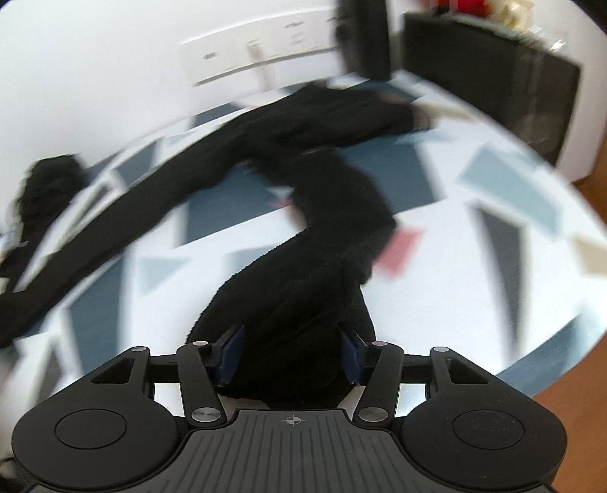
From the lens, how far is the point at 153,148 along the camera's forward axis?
44.4 cm

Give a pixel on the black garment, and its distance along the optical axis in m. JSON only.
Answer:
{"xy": [326, 212], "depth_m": 0.236}

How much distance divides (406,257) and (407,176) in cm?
10.4

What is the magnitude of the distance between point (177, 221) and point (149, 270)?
6.4 centimetres

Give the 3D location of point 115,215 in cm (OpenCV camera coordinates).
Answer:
(-23.0, -6.4, 32.3)

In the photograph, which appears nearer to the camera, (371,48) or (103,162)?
(371,48)

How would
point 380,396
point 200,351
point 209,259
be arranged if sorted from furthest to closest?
point 209,259 > point 200,351 > point 380,396

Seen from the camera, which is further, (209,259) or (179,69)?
(179,69)

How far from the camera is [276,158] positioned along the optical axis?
29.7 centimetres

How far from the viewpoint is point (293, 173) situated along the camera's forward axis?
278mm

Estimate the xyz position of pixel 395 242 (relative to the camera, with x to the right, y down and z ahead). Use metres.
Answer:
(0.086, -0.017, 0.219)

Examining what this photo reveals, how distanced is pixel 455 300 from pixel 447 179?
14.4 cm

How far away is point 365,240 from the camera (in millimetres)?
214

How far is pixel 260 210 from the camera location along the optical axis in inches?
10.75

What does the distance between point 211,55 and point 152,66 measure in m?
0.117

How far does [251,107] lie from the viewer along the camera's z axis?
451 mm

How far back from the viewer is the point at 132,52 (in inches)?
14.45

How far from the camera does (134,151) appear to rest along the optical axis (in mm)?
463
